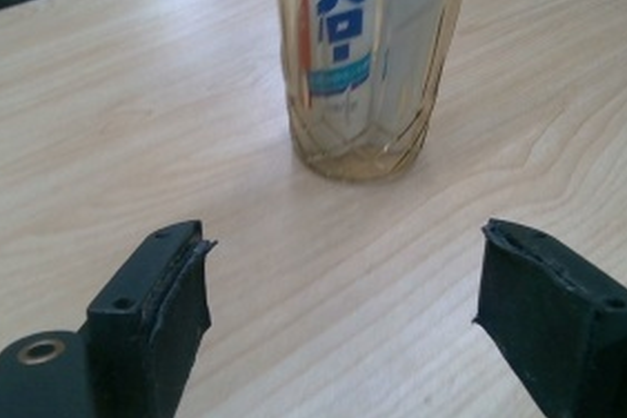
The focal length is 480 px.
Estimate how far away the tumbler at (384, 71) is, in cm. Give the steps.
True size: about 6.8 cm
Endpoints: (283, 71), (441, 71)
Apparent size = 441 - 283 = 158 px
Distance from the camera = focal length * true size / apparent size = 480 * 6.8 / 158 = 20.7 cm
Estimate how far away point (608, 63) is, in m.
0.303
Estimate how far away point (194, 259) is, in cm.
9.2
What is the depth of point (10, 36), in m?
0.345
